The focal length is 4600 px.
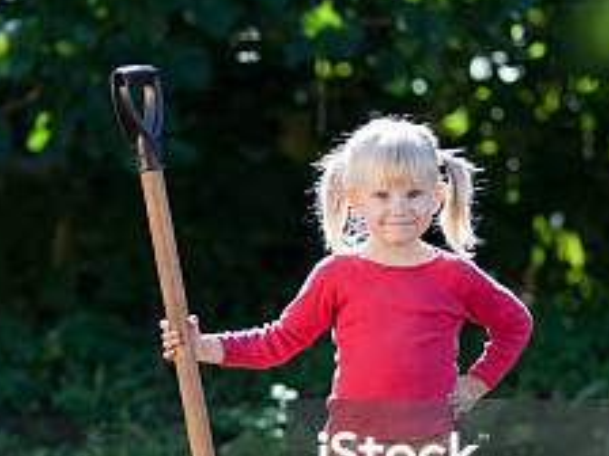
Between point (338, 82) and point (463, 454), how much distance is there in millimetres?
4037

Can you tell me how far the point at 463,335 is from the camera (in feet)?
45.7

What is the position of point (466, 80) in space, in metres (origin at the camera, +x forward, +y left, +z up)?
(14.46, -0.51, 0.46)

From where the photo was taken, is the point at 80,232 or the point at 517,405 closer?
the point at 517,405

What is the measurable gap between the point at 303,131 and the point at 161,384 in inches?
73.3

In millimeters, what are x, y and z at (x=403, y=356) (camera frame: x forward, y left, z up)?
(7458, -161, -209)

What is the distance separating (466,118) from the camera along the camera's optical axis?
14.6 meters

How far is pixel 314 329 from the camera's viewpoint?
7629mm

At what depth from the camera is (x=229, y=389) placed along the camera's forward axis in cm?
1348

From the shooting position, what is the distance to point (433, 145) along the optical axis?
758 cm

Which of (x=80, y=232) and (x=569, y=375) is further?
(x=80, y=232)

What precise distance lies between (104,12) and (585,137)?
234 centimetres

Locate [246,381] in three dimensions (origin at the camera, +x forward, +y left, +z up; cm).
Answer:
(1364, 17, -46)

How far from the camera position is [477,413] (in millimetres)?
12089

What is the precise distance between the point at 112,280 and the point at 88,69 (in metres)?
2.22

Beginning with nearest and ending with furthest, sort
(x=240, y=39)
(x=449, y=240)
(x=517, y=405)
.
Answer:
1. (x=449, y=240)
2. (x=517, y=405)
3. (x=240, y=39)

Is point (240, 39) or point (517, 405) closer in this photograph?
point (517, 405)

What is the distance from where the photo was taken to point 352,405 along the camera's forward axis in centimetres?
755

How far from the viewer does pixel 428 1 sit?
12.9 meters

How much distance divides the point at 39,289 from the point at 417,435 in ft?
26.5

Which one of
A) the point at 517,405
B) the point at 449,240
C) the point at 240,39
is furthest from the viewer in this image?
the point at 240,39

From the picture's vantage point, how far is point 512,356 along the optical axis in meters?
7.62

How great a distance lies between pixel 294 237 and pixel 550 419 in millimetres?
3338
